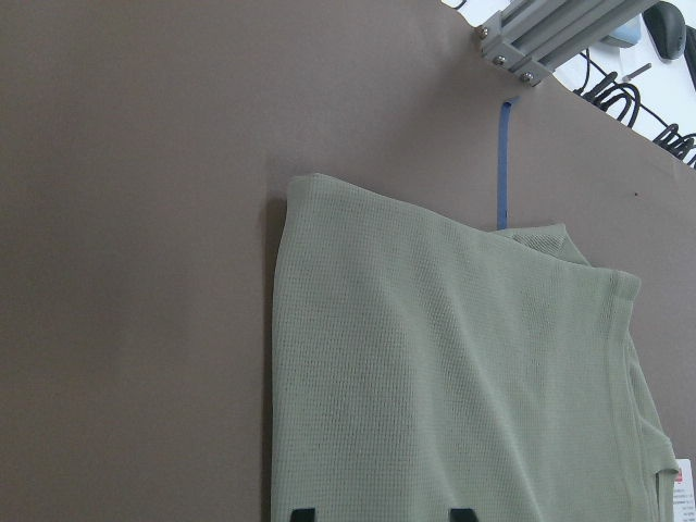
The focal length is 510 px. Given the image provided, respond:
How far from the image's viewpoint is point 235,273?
0.27 m

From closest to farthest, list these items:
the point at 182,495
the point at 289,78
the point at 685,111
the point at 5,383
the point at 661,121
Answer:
1. the point at 5,383
2. the point at 182,495
3. the point at 289,78
4. the point at 661,121
5. the point at 685,111

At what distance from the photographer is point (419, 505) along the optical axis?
0.941ft

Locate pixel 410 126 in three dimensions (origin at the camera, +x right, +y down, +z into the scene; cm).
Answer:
(4.4, -9.9, 36.3)

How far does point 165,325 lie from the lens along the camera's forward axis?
0.24 m

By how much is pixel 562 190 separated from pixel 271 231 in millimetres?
279

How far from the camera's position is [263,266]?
0.914ft

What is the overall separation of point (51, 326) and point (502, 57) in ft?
1.24

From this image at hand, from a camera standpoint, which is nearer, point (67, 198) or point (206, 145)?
point (67, 198)

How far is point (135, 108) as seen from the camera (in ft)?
0.86

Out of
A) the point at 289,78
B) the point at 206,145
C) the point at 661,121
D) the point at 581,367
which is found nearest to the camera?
the point at 206,145

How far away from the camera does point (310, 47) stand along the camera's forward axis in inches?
13.13

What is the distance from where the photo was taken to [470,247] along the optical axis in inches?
14.22

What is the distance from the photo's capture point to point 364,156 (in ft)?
1.10

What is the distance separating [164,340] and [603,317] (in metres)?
0.35

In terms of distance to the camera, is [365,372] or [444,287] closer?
[365,372]

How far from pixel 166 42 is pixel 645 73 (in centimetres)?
78.1

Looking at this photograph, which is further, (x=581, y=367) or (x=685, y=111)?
(x=685, y=111)

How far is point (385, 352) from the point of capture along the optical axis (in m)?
0.30

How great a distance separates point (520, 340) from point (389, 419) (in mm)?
128

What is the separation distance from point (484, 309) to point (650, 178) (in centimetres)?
30.4

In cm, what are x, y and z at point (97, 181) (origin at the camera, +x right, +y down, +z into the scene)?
(-12.1, -4.0, 24.4)

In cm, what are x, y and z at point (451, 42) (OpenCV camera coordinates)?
(8.3, -17.9, 40.9)
